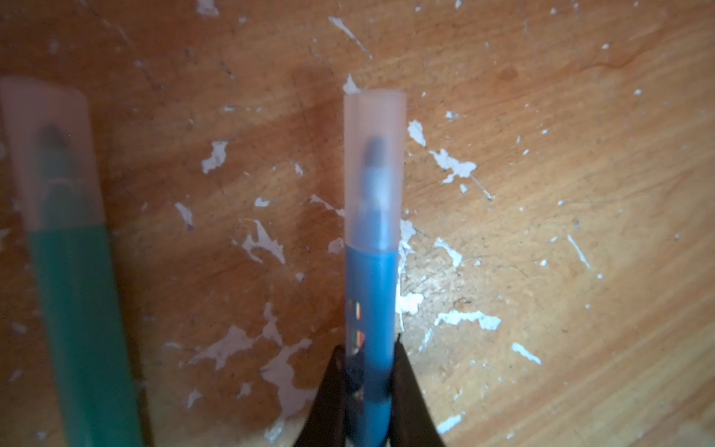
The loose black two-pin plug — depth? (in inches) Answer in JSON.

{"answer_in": null}

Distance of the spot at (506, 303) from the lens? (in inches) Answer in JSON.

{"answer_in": 4.4}

